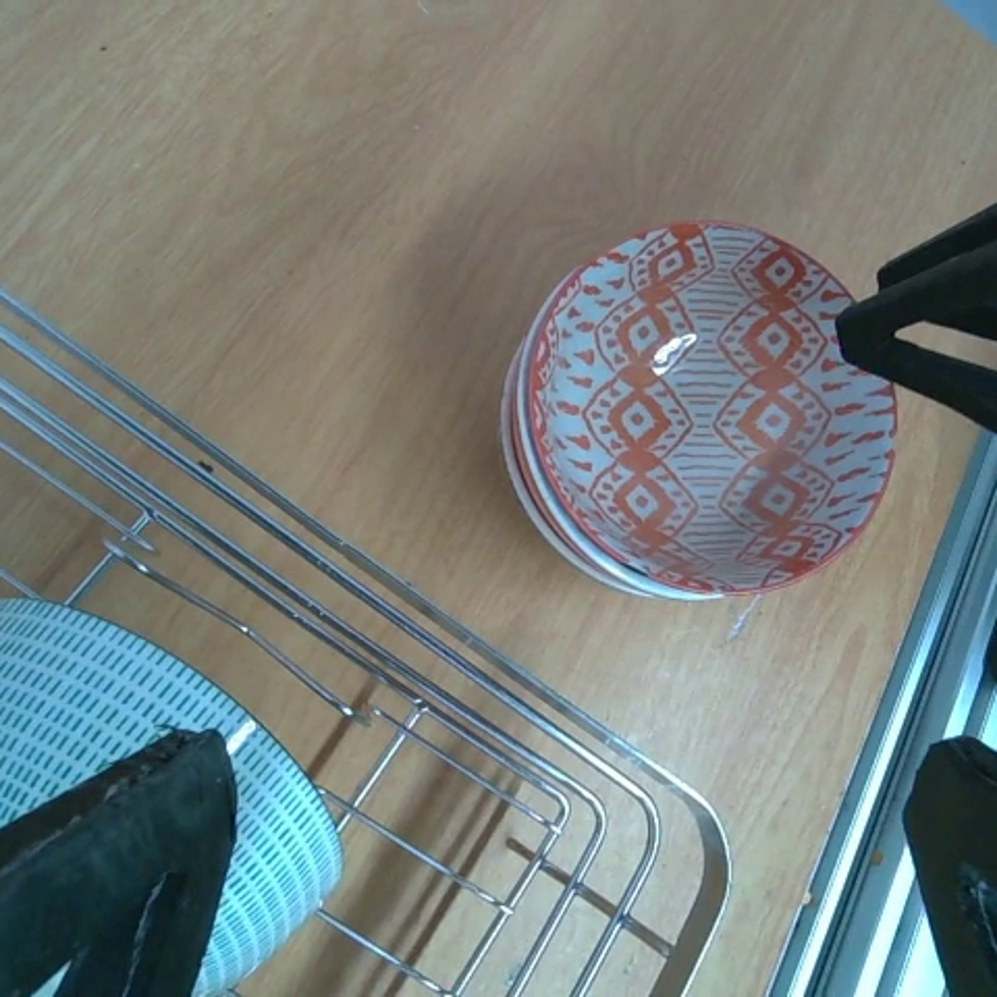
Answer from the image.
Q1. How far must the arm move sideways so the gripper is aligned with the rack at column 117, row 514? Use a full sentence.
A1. The left/right displacement of the rack at column 117, row 514 relative to the tool tip is 16.0 cm left.

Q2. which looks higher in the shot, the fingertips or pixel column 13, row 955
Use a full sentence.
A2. The fingertips are higher in the shot.

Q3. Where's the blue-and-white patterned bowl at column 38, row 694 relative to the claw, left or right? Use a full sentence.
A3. Compared with the jaws, the blue-and-white patterned bowl at column 38, row 694 is off to the left.

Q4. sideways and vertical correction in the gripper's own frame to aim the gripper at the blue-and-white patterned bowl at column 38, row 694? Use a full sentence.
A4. The in-plane displacement from the gripper axis to the blue-and-white patterned bowl at column 38, row 694 amounts to 10.7 cm left and 3.4 cm down.

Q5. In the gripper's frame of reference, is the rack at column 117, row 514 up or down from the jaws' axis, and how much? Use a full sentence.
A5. In the tool frame, the vertical correction needed to align with the rack at column 117, row 514 is 5.8 cm down.

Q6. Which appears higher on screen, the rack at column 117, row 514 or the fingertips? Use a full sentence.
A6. In the camera image, the rack at column 117, row 514 appears higher than the fingertips.

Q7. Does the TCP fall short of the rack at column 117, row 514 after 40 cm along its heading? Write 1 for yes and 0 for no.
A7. 0

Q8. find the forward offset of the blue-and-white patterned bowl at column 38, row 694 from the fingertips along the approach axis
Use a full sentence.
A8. Along where the gripper points, the separation between its tips and the blue-and-white patterned bowl at column 38, row 694 is 5.4 cm.

